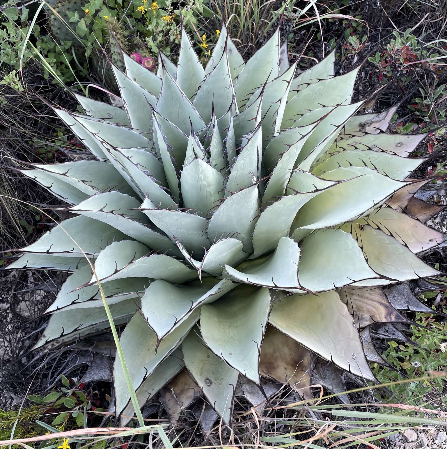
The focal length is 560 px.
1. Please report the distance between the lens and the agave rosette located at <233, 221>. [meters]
0.995
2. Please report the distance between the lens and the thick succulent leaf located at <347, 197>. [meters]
1.012
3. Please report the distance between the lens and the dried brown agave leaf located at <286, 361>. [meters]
1.086
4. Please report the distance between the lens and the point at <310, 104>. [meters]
1.146
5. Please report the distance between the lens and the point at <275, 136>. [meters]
1.071
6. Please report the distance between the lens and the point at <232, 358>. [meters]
0.939
